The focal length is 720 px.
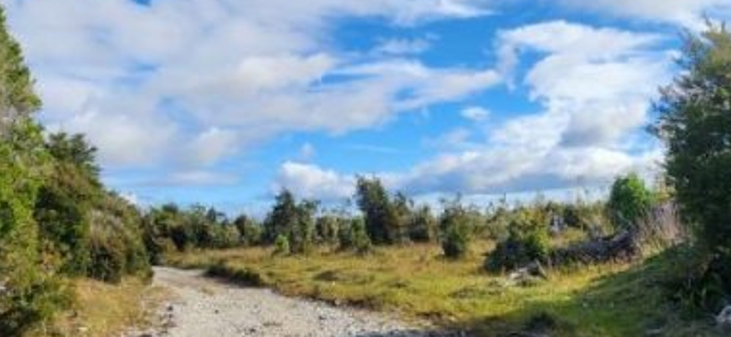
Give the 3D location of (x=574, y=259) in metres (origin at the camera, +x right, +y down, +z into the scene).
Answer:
(6.13, 2.68, 21.47)

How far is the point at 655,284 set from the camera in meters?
14.4

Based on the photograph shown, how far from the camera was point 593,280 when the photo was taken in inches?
710

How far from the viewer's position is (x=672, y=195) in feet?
44.7

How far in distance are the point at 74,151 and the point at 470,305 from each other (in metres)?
20.1

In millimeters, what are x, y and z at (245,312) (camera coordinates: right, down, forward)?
(-3137, 3752, 18722)

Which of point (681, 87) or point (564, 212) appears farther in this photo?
point (564, 212)

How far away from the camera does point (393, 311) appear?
57.0 feet

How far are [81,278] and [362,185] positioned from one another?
16.4 meters

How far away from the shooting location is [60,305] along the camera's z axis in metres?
14.2

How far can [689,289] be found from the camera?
12.4 metres

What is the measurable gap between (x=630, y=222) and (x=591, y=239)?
137cm

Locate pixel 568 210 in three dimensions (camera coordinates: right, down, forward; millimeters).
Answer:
(9115, 1927, 32864)

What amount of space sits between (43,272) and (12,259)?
44.5 inches

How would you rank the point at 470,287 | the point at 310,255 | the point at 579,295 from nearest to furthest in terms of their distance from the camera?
the point at 579,295 < the point at 470,287 < the point at 310,255

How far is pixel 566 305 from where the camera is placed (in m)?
15.1

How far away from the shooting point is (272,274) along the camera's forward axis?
1115 inches

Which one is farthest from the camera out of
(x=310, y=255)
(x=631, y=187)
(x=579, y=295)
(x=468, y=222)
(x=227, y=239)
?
(x=227, y=239)

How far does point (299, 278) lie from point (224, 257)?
15156 millimetres

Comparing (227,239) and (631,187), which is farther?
(227,239)

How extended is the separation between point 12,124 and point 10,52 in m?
3.19

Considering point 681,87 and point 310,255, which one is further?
point 310,255

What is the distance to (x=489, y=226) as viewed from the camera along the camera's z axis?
33.7 m
